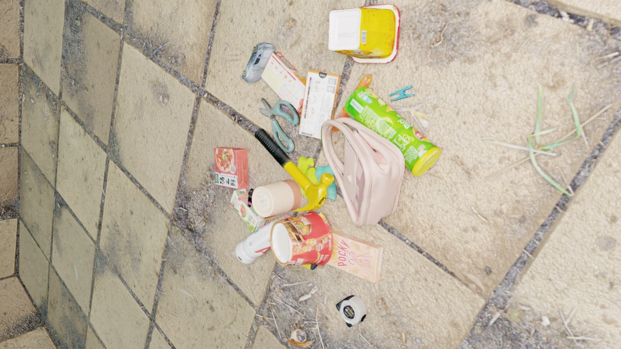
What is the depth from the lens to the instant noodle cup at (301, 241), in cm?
107.5
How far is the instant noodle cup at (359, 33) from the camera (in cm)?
88.5
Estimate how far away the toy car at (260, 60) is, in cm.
114.1
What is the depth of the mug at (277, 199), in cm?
113.9
